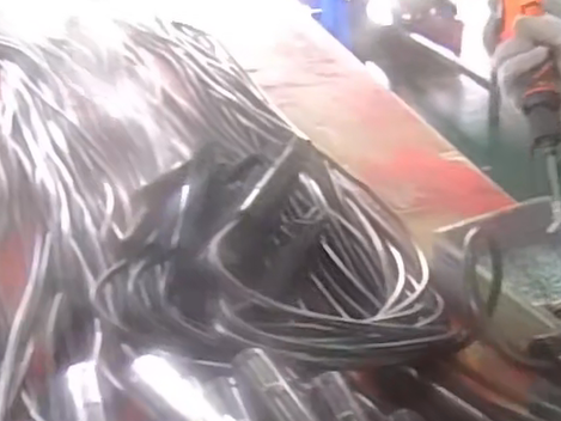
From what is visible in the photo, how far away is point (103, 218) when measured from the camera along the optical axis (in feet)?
3.177

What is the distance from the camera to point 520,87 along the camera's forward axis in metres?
0.807

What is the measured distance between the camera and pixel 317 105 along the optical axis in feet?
4.486

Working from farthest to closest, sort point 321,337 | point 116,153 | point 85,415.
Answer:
point 116,153 > point 321,337 > point 85,415

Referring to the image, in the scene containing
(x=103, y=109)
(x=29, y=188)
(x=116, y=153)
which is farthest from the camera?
(x=103, y=109)

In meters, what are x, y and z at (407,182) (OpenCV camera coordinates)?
(0.172, -0.038, 1.074)

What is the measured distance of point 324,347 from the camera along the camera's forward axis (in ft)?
2.194

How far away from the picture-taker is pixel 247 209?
0.793m

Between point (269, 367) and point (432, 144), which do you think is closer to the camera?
point (269, 367)

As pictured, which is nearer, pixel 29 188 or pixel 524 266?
pixel 524 266

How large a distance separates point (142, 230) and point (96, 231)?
0.121 meters

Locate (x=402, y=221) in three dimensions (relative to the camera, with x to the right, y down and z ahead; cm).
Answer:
(14.3, 1.3, 92.9)

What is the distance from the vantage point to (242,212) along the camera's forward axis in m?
0.785

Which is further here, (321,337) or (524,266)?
(524,266)

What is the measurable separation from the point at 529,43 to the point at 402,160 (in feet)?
1.207

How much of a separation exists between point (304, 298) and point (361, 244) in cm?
11.8

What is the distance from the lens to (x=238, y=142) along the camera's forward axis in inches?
46.57

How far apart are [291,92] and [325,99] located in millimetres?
75

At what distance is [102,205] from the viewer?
1.006 metres

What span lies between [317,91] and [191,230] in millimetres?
693

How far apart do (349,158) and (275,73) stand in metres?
0.417

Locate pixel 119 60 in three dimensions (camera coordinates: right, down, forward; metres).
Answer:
(-0.317, -0.295, 1.563)

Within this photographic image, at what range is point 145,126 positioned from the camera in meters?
1.273
